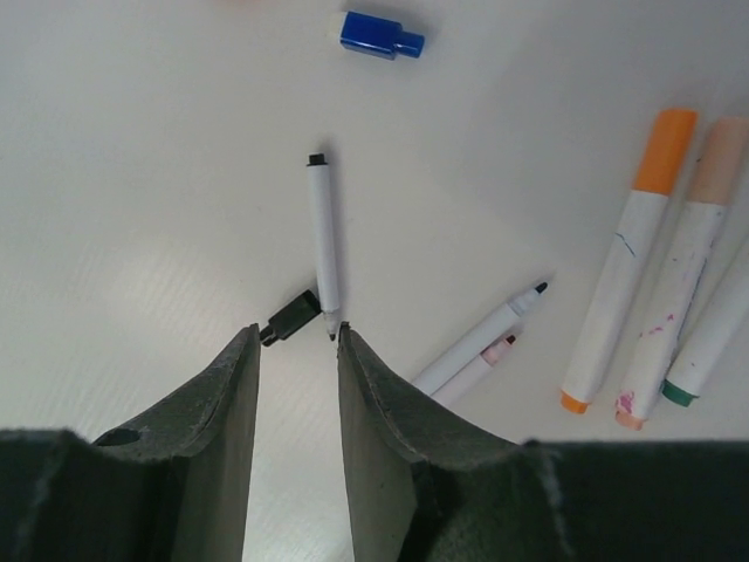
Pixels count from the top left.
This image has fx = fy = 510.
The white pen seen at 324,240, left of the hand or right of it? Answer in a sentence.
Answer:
The white pen seen at 324,240 is positioned to the gripper's right.
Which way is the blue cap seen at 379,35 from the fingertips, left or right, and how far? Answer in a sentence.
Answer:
The off-center distance of the blue cap seen at 379,35 from the gripper centerline is 33 mm right.
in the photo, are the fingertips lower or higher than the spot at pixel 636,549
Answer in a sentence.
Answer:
In the photo, the fingertips appear higher than the spot at pixel 636,549.
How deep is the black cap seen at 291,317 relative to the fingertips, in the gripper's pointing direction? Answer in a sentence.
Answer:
The axial distance from the jaws to the black cap seen at 291,317 is 55 mm.
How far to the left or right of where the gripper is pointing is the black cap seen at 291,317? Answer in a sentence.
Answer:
The sideways correction needed to align the end effector with the black cap seen at 291,317 is 4 mm left.
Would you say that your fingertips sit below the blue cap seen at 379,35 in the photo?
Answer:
Yes.
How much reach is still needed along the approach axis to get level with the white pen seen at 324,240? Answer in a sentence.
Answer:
Depth-wise, along the approach, the white pen seen at 324,240 lies in front of the fingers by 78 mm.
